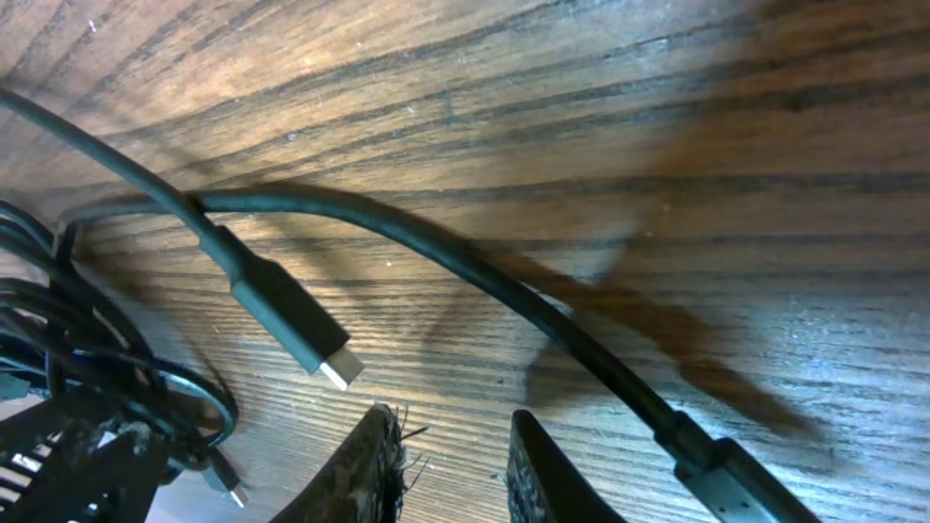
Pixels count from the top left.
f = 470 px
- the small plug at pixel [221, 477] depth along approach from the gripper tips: 87 mm
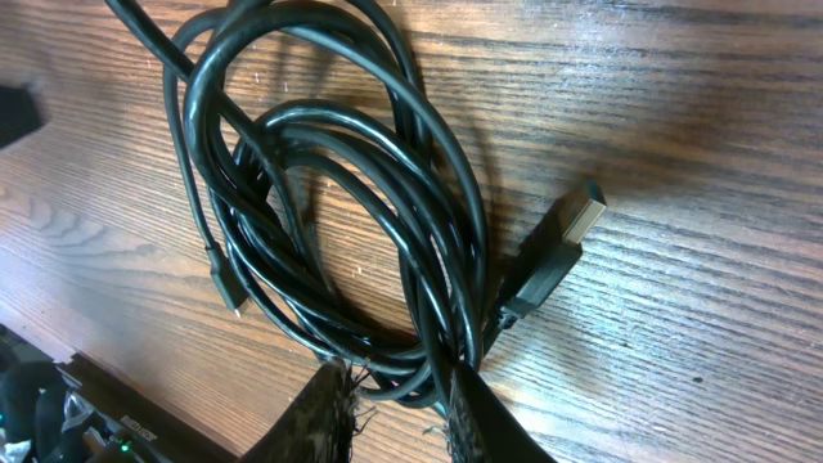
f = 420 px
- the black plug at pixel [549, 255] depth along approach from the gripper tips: 20 mm
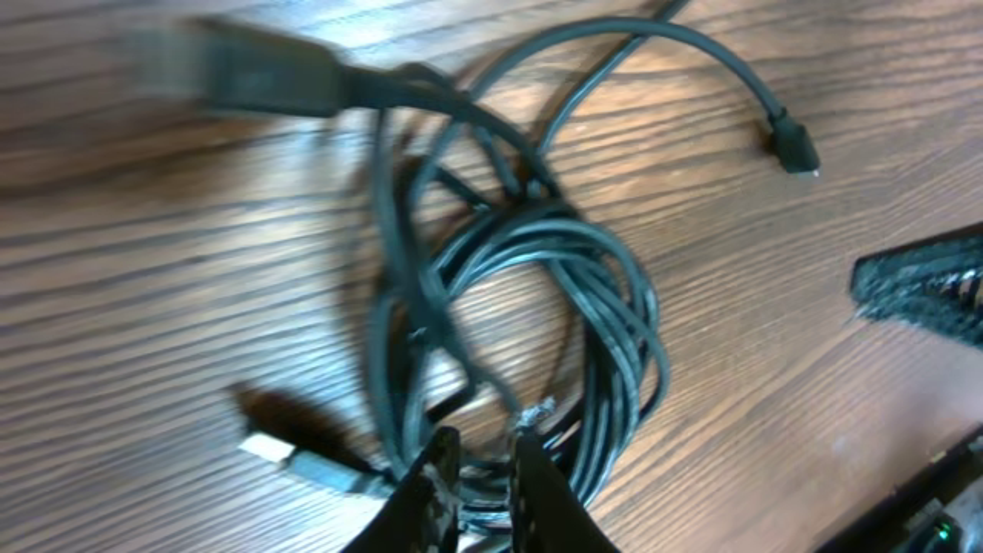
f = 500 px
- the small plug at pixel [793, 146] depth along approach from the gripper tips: 123 mm
